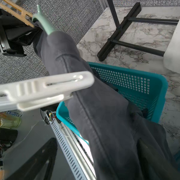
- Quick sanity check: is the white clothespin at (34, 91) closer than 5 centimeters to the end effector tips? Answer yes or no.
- no
